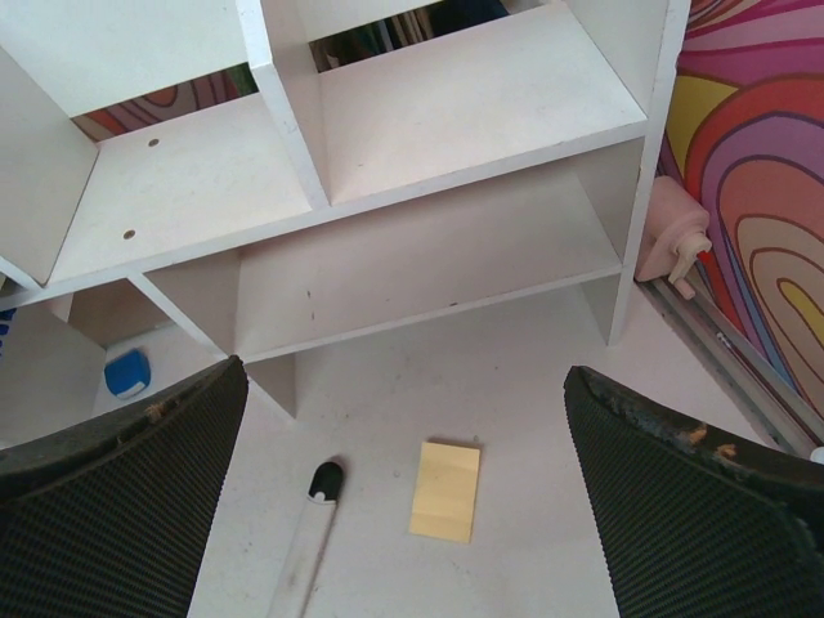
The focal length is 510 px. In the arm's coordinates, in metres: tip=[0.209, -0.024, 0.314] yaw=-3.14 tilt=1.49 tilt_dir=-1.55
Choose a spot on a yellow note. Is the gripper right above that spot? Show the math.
Yellow note: pixel (447, 475)
Going straight down, the gripper lands at: (501, 558)
Error right in the image ~ -0.039 m
Error up in the image ~ 0.066 m
Image right, in the arm's axes = (cos(yaw), sin(yaw)) = (cos(-3.14), sin(-3.14)) = (-1.000, -0.002)
Image up, in the arm's axes = (-sin(yaw), cos(yaw)) = (0.002, -1.000)
Move = error right * image right + error up * image up = -0.039 * (-1.000, -0.002) + 0.066 * (0.002, -1.000) = (0.039, -0.066) m
Target = tip + move = (0.209, -0.024) + (0.039, -0.066) = (0.248, -0.090) m
Distance to move = sqrt(0.039**2 + (-0.066)**2) = 0.077 m
Lined up (within 0.02 m)? 0.077 >= 0.02, so no
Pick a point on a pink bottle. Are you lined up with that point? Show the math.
Pink bottle: pixel (674, 238)
Going straight down, the gripper lands at: (501, 558)
Error right in the image ~ 0.183 m
Error up in the image ~ 0.252 m
Image right, in the arm's axes = (cos(yaw), sin(yaw)) = (cos(-3.14), sin(-3.14)) = (-1.000, -0.002)
Image up, in the arm's axes = (-sin(yaw), cos(yaw)) = (0.002, -1.000)
Move = error right * image right + error up * image up = 0.183 * (-1.000, -0.002) + 0.252 * (0.002, -1.000) = (-0.182, -0.252) m
Target = tip + move = (0.209, -0.024) + (-0.182, -0.252) = (0.027, -0.276) m
Distance to move = sqrt((-0.182)**2 + (-0.252)**2) = 0.311 m
Lined up (within 0.02 m)? 0.311 >= 0.02, so no
